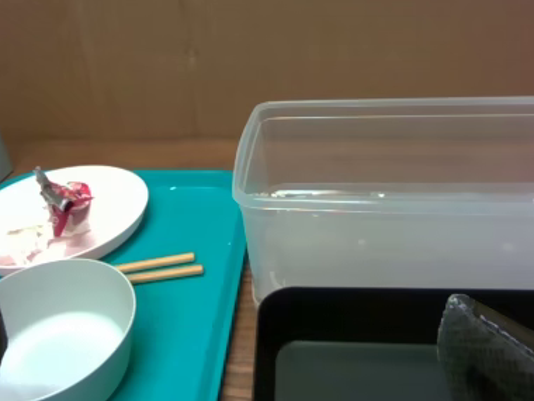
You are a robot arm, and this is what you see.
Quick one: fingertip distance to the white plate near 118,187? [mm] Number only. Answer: 416
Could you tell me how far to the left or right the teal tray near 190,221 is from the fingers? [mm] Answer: left by 31
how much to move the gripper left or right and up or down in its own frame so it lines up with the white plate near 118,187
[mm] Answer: left by 112, down by 171
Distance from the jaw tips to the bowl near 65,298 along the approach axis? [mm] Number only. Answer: 192
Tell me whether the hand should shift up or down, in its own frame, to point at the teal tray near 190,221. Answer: down
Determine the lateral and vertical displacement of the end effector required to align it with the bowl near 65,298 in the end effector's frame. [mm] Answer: left by 117, down by 171
